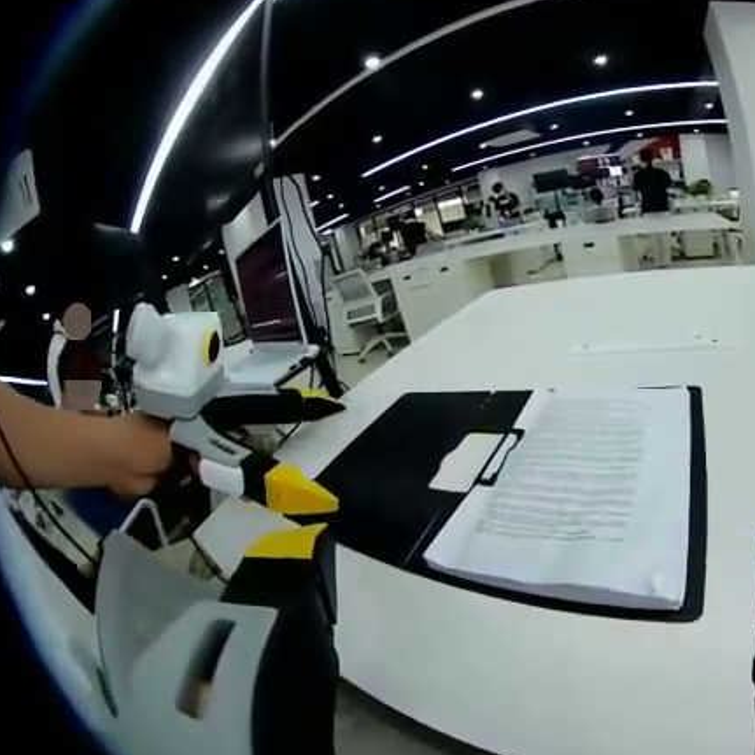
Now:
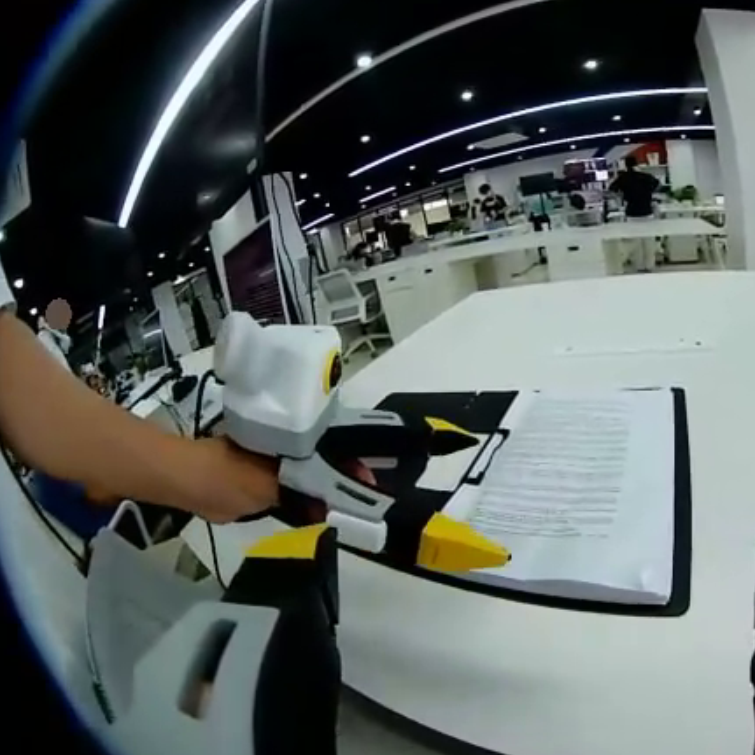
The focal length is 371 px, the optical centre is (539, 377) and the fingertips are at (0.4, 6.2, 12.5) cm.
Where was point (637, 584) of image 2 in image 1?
[649, 589]
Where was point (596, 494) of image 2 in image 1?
[610, 496]
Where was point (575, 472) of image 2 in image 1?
[589, 473]
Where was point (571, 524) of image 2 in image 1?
[585, 527]
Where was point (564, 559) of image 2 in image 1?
[577, 563]
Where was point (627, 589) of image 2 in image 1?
[640, 594]
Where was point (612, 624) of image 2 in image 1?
[623, 629]
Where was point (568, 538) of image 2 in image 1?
[581, 541]
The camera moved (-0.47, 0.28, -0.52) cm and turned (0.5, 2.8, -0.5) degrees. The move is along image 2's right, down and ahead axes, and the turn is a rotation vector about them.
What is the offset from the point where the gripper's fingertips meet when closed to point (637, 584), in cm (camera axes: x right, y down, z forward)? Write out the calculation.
Same point in image 1: (649, 589)
Lens distortion: too large to triangulate
Depth by eye ≈ 22.3 cm
Right of the camera ≈ 6.8 cm
Down from the camera ≈ 14.5 cm
Offset = (right, down, depth) - fingertips = (6.8, 14.5, 22.3) - (0.4, 6.2, 12.5) = (6.4, 8.3, 9.8) cm
Would the fingertips close on that exact spot? no
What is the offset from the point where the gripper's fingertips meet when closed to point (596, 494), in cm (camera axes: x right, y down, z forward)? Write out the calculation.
Same point in image 1: (610, 496)
Lens distortion: small
Without the rotation = (610, 496) rotated by (-0.5, -2.8, 0.5) degrees = (590, 499)
Parallax in x = 590 - 596 = -6 px, too small to triangulate
Depth by eye ≈ 31.6 cm
Right of the camera ≈ 5.1 cm
Down from the camera ≈ 10.5 cm
Offset = (right, down, depth) - fingertips = (5.1, 10.5, 31.6) - (0.4, 6.2, 12.5) = (4.7, 4.3, 19.1) cm
Would the fingertips close on that exact spot? no
